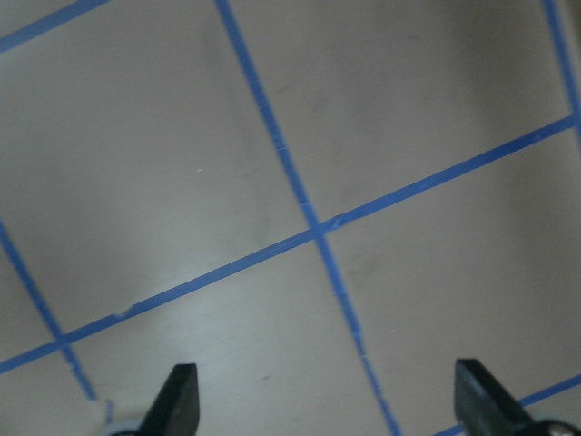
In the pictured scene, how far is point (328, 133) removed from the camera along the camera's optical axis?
13.57 inches

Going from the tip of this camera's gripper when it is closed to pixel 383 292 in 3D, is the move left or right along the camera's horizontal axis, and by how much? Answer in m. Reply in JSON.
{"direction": "right", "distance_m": 0.067}

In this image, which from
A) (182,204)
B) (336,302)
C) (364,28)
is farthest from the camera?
(336,302)

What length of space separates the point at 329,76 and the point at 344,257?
0.15 m

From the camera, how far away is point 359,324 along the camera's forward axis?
38.1 cm

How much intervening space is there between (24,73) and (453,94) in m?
0.34

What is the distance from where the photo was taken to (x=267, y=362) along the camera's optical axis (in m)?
0.39

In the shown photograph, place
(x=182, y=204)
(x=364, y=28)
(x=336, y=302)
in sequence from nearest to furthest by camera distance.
(x=364, y=28), (x=182, y=204), (x=336, y=302)

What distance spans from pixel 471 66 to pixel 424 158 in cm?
8.1

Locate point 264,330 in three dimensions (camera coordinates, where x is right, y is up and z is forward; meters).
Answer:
(-0.028, -0.104, 0.378)

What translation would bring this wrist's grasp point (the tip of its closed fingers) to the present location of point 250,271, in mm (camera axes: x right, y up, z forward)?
(-51, 11, 206)

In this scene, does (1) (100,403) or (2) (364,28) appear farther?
(1) (100,403)

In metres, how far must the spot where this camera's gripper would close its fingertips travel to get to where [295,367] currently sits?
0.24

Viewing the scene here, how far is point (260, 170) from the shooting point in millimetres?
348

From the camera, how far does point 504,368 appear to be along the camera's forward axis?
0.40 m

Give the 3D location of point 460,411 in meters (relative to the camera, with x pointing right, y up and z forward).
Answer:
(0.055, -0.066, 0.141)

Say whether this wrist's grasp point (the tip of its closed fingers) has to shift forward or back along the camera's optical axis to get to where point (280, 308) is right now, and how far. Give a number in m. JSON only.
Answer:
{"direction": "forward", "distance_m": 0.215}

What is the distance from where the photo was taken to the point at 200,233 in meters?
0.36

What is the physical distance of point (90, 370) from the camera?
1.242 ft

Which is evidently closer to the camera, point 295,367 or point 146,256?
point 146,256

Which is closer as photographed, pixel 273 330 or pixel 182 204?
pixel 182 204

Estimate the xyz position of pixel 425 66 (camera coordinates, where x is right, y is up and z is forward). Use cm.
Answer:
(10.4, 11.9, 33.7)

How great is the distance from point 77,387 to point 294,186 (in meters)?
0.27

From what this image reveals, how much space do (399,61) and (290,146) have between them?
0.361 ft

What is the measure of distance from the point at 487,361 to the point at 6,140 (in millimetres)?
461

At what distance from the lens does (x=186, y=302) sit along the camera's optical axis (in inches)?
14.54

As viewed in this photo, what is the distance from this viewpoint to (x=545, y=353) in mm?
396
